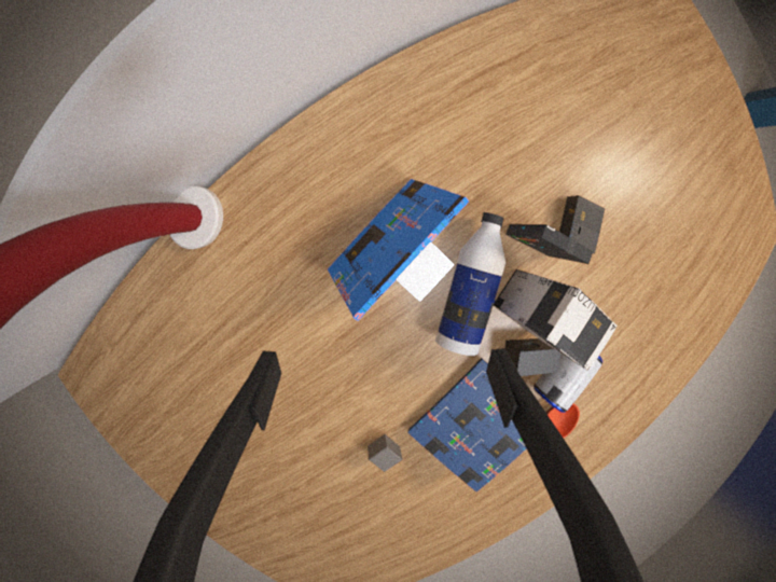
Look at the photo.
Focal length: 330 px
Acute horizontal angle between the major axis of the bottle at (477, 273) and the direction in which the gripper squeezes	76°
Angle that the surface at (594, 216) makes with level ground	0°
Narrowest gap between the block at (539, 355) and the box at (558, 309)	1 cm
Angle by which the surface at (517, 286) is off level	90°
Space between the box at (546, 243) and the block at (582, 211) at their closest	1 cm
